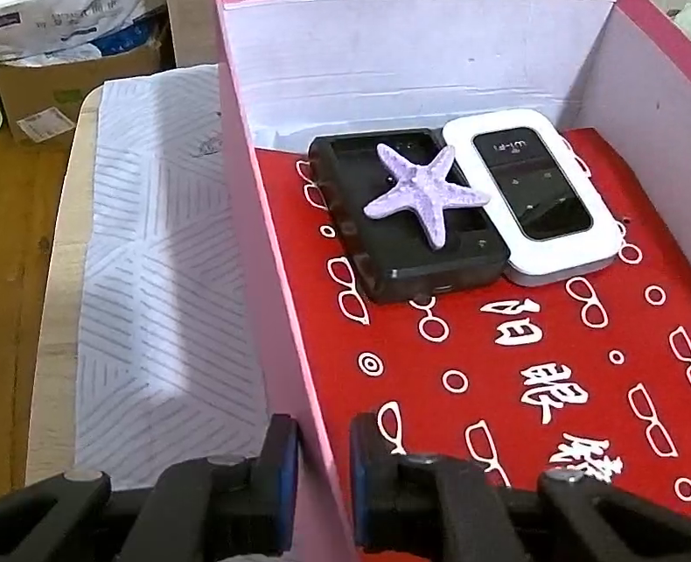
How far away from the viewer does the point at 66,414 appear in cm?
25.6

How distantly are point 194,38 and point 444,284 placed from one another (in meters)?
0.93

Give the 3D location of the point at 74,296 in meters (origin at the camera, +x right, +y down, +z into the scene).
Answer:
(-0.126, 0.007, 0.291)

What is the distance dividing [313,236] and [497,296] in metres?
0.08

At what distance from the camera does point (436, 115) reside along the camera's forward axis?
1.096ft

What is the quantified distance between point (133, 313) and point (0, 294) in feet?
3.16

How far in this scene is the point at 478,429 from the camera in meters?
0.23

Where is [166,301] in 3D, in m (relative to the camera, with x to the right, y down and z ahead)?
(-0.080, 0.009, 0.289)

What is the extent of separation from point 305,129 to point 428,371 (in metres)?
0.14

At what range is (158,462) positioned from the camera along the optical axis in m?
0.24

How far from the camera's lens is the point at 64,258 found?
0.996ft

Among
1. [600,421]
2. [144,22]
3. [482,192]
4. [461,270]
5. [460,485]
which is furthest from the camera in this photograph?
[144,22]

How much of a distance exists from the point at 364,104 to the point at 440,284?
0.10 metres

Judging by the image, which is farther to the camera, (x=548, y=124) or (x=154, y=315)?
(x=548, y=124)

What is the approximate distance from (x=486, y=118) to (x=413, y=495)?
0.27m

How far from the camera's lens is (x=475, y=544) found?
7.4 centimetres

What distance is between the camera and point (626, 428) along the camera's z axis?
0.766ft

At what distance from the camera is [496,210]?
29.3 cm

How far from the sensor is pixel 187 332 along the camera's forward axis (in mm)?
280

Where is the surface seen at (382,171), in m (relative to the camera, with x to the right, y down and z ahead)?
(0.017, -0.051, 0.303)

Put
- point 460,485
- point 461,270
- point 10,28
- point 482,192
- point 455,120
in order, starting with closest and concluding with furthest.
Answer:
point 460,485, point 461,270, point 482,192, point 455,120, point 10,28

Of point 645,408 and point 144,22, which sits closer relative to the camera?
point 645,408
